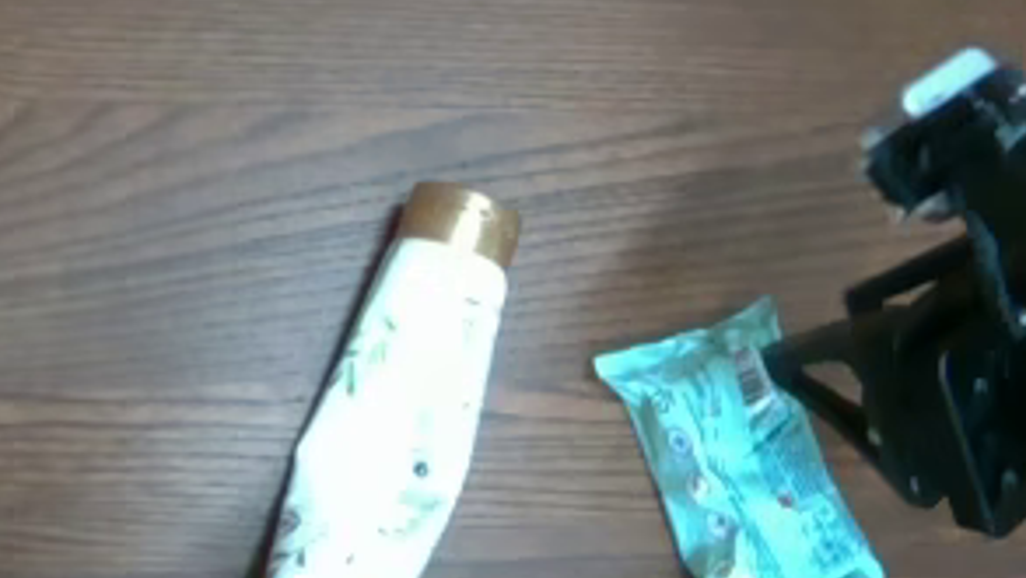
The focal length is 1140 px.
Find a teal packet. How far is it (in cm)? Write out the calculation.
Position in the image: (775, 548)
Edges: (663, 501), (817, 444)
Apparent size = sqrt((817 - 663)**2 + (501 - 444)**2) = 164 px
Real size ~ 7.1 cm
Distance = focal length * real size / apparent size = 1140 * 7.1 / 164 = 49.4 cm
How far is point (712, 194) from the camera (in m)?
0.518
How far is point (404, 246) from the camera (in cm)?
45.4
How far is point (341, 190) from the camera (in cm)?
49.2
